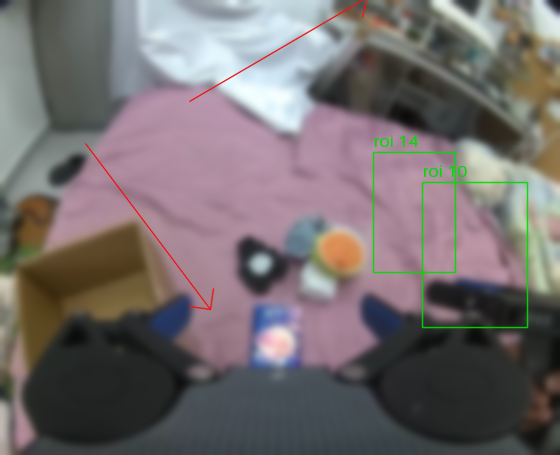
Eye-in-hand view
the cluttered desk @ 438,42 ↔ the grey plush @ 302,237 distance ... 103.3 centimeters
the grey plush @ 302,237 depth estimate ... 32.2 centimeters
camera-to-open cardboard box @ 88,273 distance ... 22.7 centimeters
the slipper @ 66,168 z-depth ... 82.6 centimeters
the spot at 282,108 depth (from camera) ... 51.6 centimeters
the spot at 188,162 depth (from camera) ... 39.5 centimeters
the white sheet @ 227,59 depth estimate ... 55.8 centimeters
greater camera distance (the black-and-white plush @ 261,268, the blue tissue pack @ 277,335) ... the black-and-white plush
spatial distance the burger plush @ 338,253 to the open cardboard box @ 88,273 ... 27.8 centimeters
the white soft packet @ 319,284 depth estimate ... 28.3 centimeters
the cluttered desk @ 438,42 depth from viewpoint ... 67.2 centimeters
